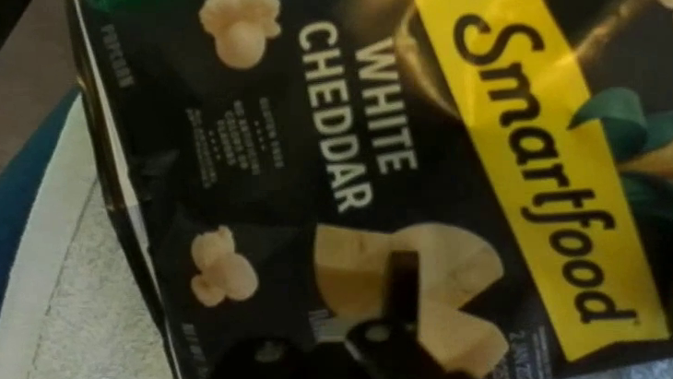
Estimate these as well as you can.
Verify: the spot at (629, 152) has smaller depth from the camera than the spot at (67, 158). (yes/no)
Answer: Yes.
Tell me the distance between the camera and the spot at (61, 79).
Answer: 111.1 cm.
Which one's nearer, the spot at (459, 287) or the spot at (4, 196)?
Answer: The spot at (459, 287).
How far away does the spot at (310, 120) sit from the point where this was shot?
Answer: 15.7 cm.
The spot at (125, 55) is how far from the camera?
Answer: 16.9 cm.
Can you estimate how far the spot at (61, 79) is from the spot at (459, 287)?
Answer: 107.0 cm.
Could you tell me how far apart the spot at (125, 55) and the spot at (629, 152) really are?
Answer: 11.8 cm.
